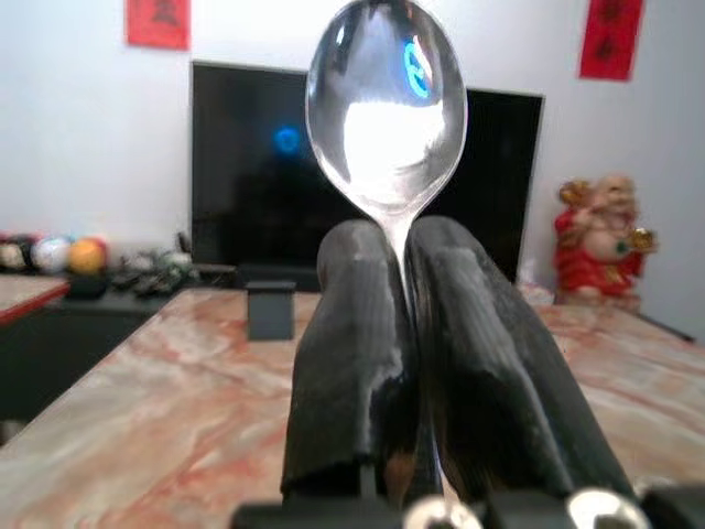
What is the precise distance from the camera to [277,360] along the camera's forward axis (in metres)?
0.581

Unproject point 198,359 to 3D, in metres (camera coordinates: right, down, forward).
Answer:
(-0.194, 0.125, 0.569)

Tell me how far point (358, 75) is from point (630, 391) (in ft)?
1.991

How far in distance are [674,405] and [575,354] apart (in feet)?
0.519

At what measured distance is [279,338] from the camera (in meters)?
0.647

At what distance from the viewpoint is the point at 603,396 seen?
0.539 meters

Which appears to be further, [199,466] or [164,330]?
[164,330]

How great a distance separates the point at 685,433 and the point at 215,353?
550 millimetres

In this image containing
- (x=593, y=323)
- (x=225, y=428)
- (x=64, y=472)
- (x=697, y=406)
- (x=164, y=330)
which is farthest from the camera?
(x=593, y=323)

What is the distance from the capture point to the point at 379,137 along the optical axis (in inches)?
4.25

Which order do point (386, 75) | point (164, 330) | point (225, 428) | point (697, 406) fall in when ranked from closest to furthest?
point (386, 75)
point (225, 428)
point (697, 406)
point (164, 330)

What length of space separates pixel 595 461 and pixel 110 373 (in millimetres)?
562

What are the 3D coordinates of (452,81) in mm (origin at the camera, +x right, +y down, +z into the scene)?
(25, -45, 110)

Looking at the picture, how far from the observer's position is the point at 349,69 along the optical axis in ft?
0.352

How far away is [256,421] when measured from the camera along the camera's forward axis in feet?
1.442

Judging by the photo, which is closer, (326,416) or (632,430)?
(326,416)

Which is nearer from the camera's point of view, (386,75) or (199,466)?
(386,75)

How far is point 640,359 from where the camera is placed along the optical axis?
0.670 meters

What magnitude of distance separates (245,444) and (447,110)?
1.226 feet

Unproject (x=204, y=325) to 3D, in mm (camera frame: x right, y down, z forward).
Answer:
(-228, 100, 693)

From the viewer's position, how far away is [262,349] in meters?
0.615

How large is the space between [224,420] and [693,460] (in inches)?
17.78

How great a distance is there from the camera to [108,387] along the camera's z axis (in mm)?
486
